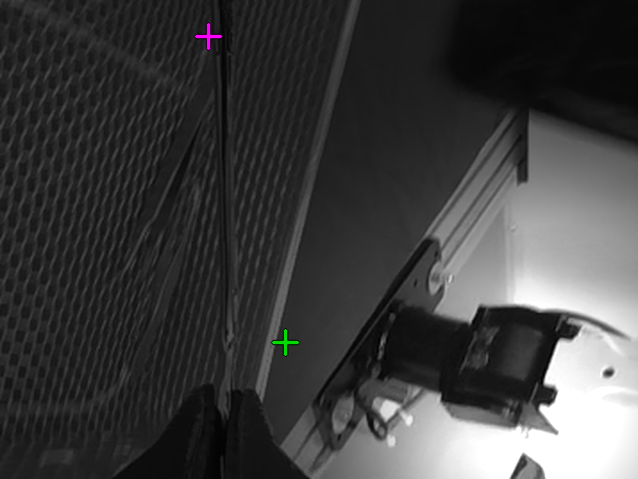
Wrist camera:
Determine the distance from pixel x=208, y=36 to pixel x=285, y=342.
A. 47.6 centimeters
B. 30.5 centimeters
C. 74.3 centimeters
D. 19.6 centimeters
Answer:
D
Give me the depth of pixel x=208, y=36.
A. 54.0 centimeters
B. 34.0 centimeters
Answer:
B
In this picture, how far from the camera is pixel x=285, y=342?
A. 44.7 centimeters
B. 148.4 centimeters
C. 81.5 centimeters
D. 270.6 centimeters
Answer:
A
